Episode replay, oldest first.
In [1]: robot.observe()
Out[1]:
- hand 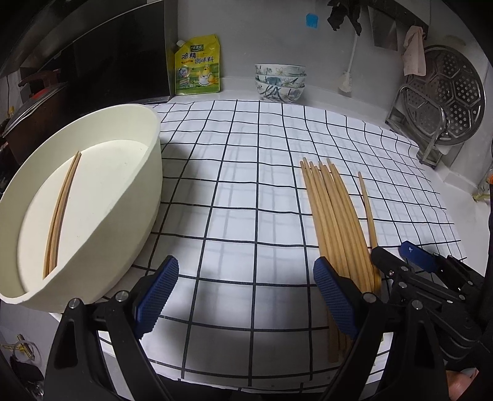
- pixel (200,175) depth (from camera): 0.223 metres
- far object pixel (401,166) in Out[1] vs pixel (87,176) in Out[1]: pixel (401,166) in Out[1]
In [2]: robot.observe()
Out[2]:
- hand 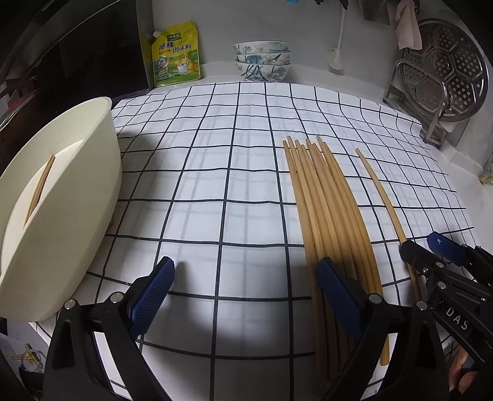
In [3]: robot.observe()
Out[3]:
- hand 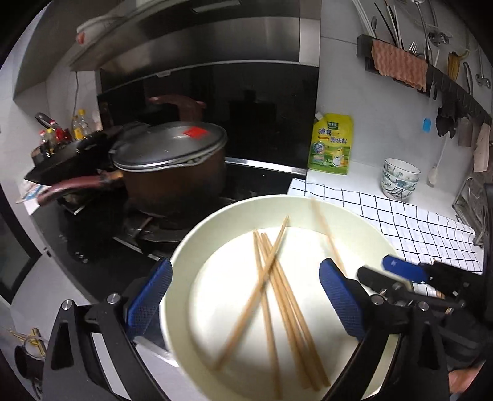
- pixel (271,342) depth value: 0.164 metres
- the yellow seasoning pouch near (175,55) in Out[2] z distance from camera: 0.335 metres
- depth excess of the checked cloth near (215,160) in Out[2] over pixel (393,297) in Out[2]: 0.085 metres
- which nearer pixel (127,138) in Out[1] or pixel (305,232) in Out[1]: pixel (305,232) in Out[1]
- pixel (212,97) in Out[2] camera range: 0.283 metres
